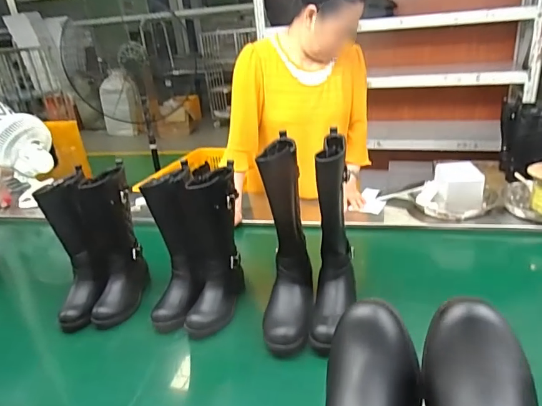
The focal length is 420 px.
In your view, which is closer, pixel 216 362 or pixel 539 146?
pixel 216 362

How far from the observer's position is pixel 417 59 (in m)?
2.66

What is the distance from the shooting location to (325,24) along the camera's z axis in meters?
1.18

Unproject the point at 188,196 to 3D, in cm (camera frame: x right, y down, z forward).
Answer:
(-17.5, -1.3, 90.2)

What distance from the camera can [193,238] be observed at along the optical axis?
0.92 m

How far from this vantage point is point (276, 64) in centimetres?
125.4

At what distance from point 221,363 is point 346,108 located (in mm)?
885

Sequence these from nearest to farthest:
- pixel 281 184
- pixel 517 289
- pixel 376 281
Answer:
pixel 281 184 < pixel 517 289 < pixel 376 281

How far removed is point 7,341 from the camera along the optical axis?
124.5 cm

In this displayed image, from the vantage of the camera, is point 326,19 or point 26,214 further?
point 26,214

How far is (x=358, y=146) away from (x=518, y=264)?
2.061 feet

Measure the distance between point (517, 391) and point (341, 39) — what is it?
1.04 metres

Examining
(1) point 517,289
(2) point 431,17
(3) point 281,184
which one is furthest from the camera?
(2) point 431,17

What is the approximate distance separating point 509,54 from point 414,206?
177.2cm

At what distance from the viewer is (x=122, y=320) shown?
3.088 feet

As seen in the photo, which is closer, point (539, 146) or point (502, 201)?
point (502, 201)

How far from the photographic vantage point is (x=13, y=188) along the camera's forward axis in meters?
1.62

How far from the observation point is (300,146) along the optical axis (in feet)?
4.29

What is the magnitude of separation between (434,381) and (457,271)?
1166mm

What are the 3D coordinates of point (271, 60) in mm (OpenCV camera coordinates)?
(3, -420, 1254)

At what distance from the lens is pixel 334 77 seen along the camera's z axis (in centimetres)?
129.1

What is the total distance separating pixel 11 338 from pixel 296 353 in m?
0.95

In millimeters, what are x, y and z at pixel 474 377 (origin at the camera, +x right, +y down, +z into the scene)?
(171, 146, 340)
